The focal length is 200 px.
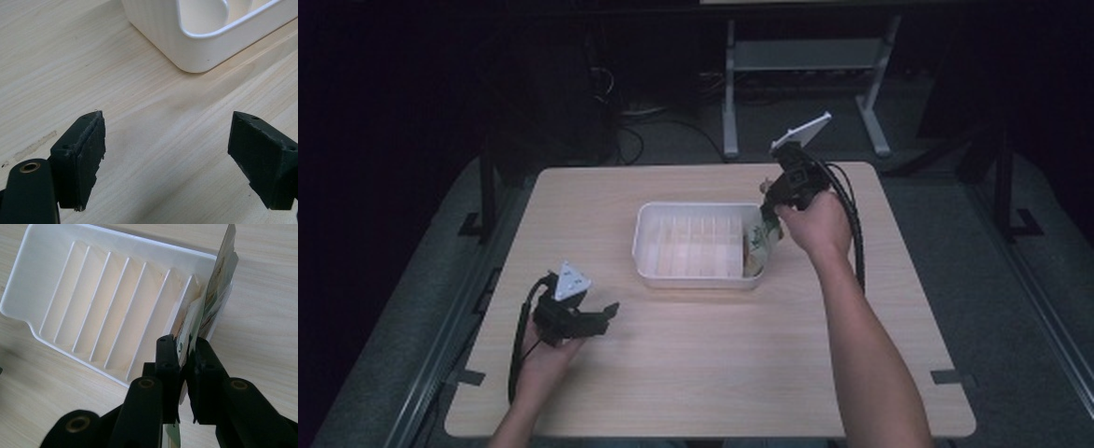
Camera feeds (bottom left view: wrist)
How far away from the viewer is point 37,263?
24.9 cm

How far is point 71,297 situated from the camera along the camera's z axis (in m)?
0.241

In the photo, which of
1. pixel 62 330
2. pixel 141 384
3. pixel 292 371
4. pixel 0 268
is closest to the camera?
pixel 141 384

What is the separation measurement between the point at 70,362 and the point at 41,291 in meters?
0.110

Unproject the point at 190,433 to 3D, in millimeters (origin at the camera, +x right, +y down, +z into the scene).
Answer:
(51, 118, 243)

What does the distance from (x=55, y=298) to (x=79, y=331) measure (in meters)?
0.055

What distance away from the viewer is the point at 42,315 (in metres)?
0.274

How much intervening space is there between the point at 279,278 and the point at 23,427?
42.5 centimetres

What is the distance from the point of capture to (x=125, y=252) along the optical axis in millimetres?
219

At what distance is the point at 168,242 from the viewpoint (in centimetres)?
27.0

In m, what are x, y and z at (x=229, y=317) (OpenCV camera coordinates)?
(0.096, -0.023, 0.237)

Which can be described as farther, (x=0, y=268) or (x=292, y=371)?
(x=0, y=268)

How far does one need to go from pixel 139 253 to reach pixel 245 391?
0.594 feet

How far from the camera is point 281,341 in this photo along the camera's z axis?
21.6cm

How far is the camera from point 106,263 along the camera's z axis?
0.228 m

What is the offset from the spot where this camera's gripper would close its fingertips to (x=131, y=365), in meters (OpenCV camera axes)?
(-0.032, 0.024, 0.098)

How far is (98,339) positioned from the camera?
22.5 cm

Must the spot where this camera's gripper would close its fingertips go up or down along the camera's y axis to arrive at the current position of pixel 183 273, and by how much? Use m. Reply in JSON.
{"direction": "up", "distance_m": 0.071}

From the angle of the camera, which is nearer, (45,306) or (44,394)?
(45,306)

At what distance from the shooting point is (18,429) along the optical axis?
0.339 m

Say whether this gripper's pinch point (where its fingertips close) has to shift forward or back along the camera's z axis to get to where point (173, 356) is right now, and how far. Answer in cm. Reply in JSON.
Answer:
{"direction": "back", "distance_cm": 2.6}

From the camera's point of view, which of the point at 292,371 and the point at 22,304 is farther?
the point at 22,304

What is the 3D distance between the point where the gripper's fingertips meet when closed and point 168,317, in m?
0.147

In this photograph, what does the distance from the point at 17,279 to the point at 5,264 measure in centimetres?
19.0

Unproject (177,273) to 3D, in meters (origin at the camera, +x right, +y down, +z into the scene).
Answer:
(0.030, -0.067, 0.213)

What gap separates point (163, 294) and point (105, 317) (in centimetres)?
6.7

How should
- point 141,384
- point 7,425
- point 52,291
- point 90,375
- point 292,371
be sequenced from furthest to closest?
point 7,425, point 90,375, point 52,291, point 292,371, point 141,384
